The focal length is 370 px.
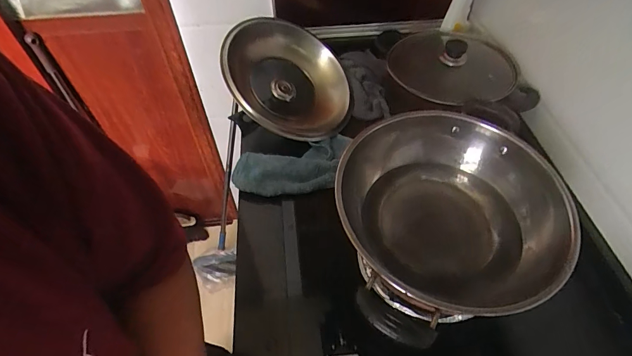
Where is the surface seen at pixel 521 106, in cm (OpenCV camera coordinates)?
(39.4, -13.8, 70.6)

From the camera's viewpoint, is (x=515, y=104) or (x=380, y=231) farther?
(x=515, y=104)

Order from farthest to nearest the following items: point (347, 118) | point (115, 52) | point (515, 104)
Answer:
point (115, 52)
point (347, 118)
point (515, 104)

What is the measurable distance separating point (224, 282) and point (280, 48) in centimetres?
92.1

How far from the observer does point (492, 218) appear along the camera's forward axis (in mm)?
543

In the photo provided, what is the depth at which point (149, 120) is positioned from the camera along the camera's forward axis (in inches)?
45.23

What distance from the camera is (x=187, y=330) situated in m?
0.288

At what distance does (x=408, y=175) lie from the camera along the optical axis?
1.962ft

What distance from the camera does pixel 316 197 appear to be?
0.696 m

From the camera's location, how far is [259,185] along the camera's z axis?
68.2 cm

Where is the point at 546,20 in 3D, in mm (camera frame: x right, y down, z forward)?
(517, -354, 829)

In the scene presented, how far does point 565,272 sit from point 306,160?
444 mm

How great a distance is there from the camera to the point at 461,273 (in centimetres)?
51.9

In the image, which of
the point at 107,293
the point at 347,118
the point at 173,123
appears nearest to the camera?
the point at 107,293

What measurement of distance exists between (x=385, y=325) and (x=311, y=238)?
1.287ft

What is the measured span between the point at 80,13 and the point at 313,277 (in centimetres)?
86.4

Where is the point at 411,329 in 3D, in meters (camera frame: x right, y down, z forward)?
(0.102, 0.162, 0.395)

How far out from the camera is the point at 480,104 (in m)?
0.599

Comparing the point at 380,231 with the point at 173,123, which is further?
the point at 173,123

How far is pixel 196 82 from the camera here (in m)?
1.090

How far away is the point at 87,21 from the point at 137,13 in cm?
13.2

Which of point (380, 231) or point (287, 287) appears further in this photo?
point (287, 287)

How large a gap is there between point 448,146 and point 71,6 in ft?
3.079
